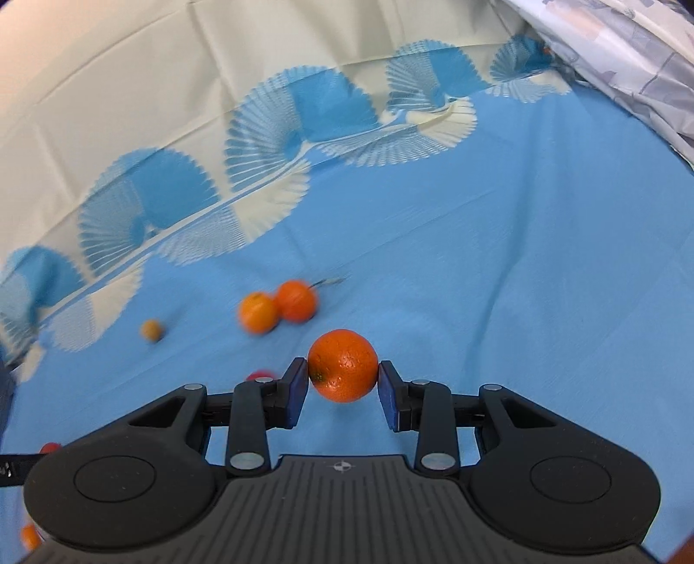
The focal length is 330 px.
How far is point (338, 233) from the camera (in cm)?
34.2
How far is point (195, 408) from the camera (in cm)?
7.7
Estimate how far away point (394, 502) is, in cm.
4.6
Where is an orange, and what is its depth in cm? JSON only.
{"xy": [343, 361], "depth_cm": 13.2}
